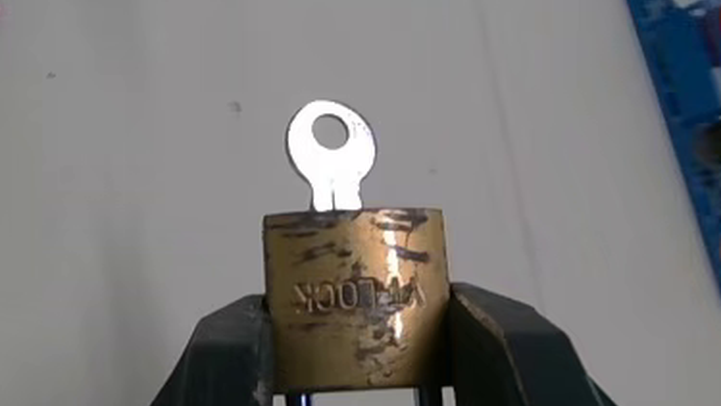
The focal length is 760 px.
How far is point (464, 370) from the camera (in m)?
0.089
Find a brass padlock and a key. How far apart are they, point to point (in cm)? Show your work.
Brass padlock: pixel (354, 293), depth ≈ 9.4 cm
Key: pixel (331, 160), depth ≈ 10.5 cm
Gap in the image plane ≈ 1.8 cm
Depth gap = 10.5 - 9.4 = 1.1 cm
Total distance = √(gap in the image plane² + depth gap²) = √(1.8² + 1.1²) = 2.1 cm
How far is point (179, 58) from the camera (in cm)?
20.6
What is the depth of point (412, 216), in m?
0.097
